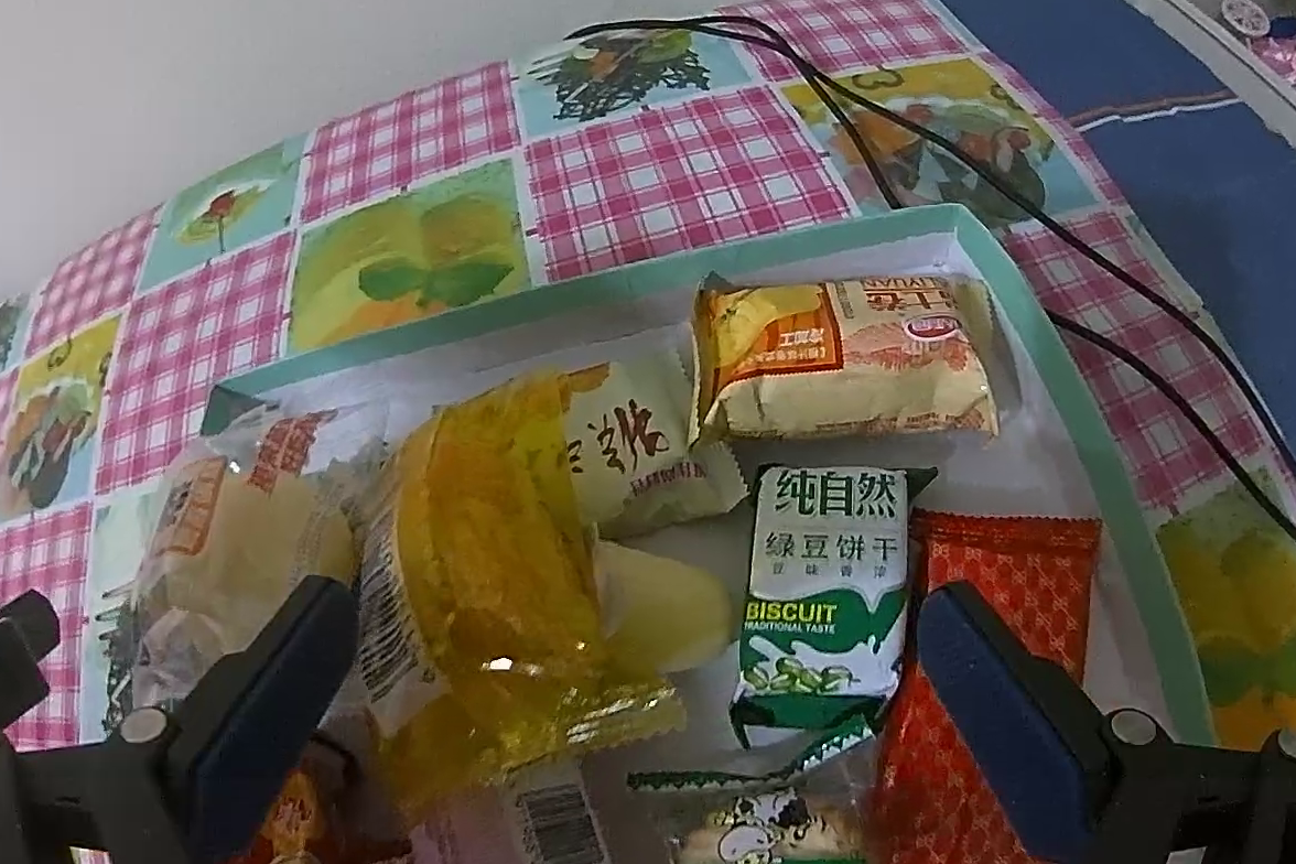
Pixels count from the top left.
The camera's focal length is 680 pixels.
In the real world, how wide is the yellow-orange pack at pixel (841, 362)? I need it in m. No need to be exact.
0.04 m
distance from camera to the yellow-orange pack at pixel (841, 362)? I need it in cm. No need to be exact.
17 cm
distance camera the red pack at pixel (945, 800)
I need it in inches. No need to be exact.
5 in
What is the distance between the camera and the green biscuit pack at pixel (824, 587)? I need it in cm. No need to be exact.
16 cm
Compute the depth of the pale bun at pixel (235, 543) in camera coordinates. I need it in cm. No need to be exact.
13 cm
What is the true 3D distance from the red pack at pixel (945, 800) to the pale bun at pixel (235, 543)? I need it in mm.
177 mm
